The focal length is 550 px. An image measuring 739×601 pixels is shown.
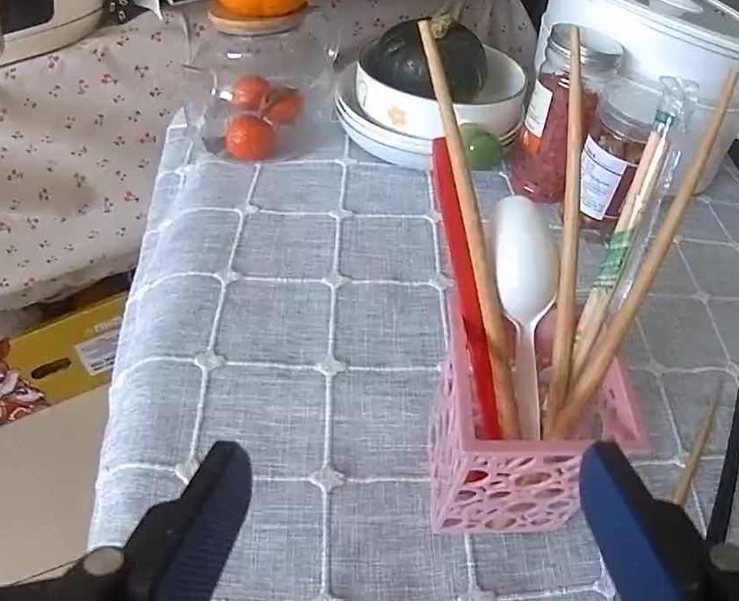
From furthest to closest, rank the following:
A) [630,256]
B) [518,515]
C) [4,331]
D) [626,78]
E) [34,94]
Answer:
[4,331]
[34,94]
[626,78]
[518,515]
[630,256]

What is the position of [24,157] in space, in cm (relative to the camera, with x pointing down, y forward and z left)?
(-14.6, 46.4, 35.6)

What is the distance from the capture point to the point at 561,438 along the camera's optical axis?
22.5cm

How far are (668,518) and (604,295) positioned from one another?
15.3 cm

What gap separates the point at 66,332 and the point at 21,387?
0.104 m

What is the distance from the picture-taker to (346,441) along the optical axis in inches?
11.21

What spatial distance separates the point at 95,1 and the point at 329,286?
15.83 inches

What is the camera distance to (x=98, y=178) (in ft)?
1.743

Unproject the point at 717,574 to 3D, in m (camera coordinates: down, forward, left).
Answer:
(0.041, 0.061, -0.051)

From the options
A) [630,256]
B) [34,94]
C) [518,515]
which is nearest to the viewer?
[630,256]

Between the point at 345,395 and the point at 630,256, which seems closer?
the point at 630,256

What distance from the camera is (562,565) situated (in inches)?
9.47

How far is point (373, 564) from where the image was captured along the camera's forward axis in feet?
0.789

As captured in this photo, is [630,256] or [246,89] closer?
[630,256]

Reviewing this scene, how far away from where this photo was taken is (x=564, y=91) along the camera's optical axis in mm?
364

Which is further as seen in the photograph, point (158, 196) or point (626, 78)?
point (158, 196)

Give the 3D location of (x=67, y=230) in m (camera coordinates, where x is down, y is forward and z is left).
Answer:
(-0.077, 0.530, 0.332)

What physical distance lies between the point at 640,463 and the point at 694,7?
0.396 m

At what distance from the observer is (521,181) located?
439mm

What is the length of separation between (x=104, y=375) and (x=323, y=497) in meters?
0.488

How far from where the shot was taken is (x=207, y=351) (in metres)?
0.316

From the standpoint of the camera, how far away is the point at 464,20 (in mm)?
626

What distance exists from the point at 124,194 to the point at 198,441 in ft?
1.270
